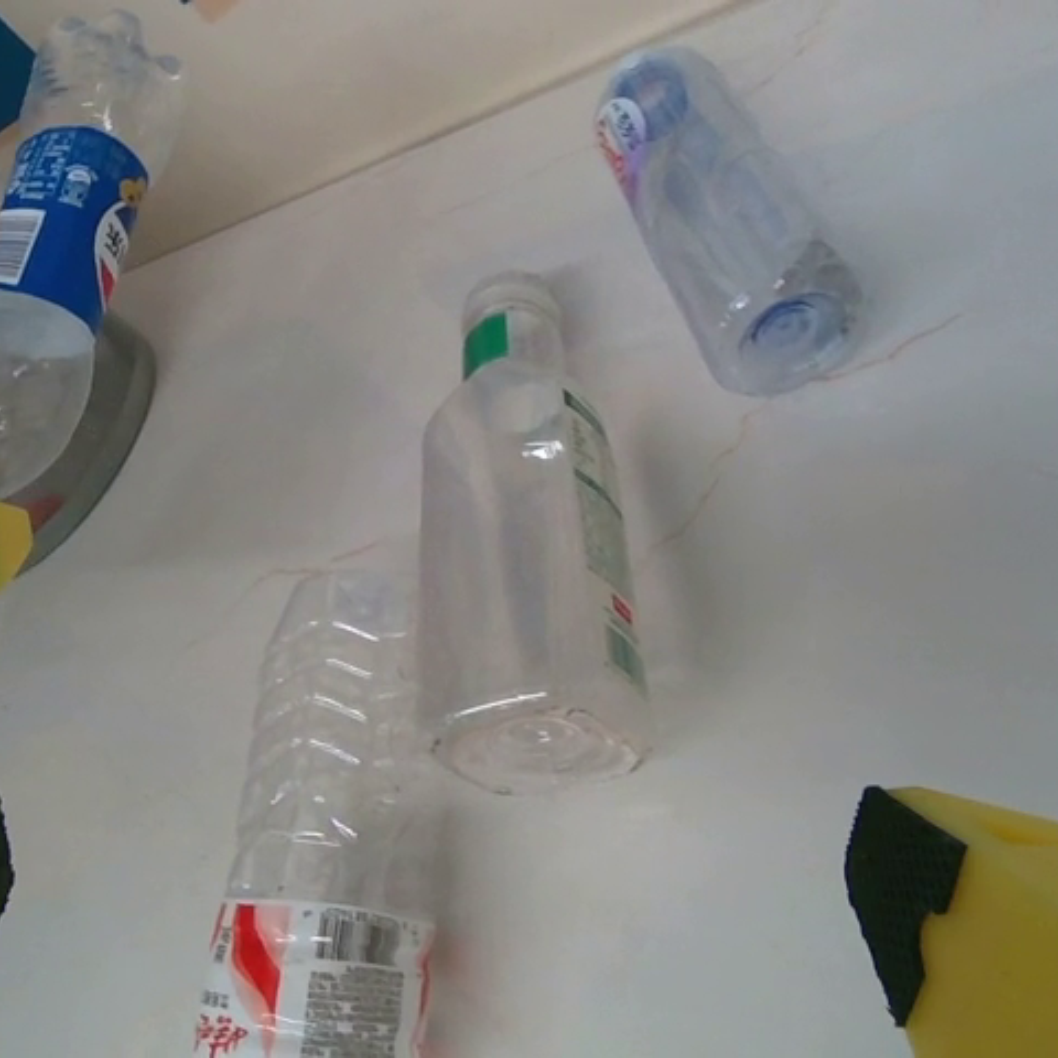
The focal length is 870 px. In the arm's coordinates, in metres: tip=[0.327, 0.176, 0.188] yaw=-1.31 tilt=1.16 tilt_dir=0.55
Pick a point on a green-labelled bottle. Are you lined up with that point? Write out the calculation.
Green-labelled bottle: at (521, 552)
Spot straight below the gripper: (815, 1004)
Gap right in the picture ≈ -0.043 m
Gap up in the picture ≈ 0.116 m
Picture right, in the arm's axes = (cos(yaw), sin(yaw)) = (cos(-1.31), sin(-1.31)) = (0.258, -0.966)
Picture up, in the arm's axes = (-sin(yaw), cos(yaw)) = (0.966, 0.258)
Move = gap right × picture right + gap up × picture up = -0.043 × (0.258, -0.966) + 0.116 × (0.966, 0.258) = (0.101, 0.071) m
New position = tip + move = (0.327, 0.176) + (0.101, 0.071) = (0.428, 0.247) m
Distance to move = √(0.101² + 0.071²) = 0.123 m
Lined up (within 0.02 m)? 0.123 ≥ 0.02, so no
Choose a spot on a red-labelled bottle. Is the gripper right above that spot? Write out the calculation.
Red-labelled bottle: at (322, 926)
Spot straight below the gripper: (815, 1004)
Gap right in the picture ≈ -0.112 m
Gap up in the picture ≈ 0.019 m
Picture right, in the arm's axes = (cos(yaw), sin(yaw)) = (cos(-1.31), sin(-1.31)) = (0.258, -0.966)
Picture up, in the arm's axes = (-sin(yaw), cos(yaw)) = (0.966, 0.258)
Move = gap right × picture right + gap up × picture up = -0.112 × (0.258, -0.966) + 0.019 × (0.966, 0.258) = (-0.011, 0.113) m
New position = tip + move = (0.327, 0.176) + (-0.011, 0.113) = (0.316, 0.289) m
Distance to move = √((-0.011)² + 0.113²) = 0.114 m
Lined up (within 0.02 m)? 0.114 ≥ 0.02, so no
